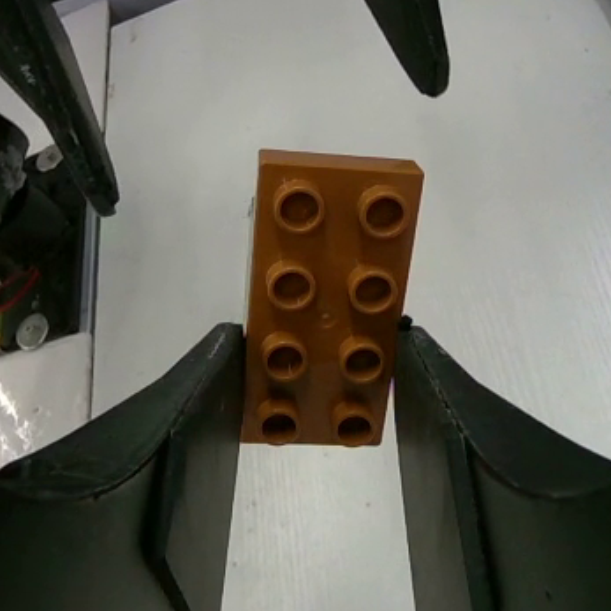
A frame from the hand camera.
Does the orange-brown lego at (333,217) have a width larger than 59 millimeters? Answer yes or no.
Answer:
no
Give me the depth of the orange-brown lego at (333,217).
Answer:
The z-distance from the camera to the orange-brown lego at (333,217) is 13.3 centimeters.
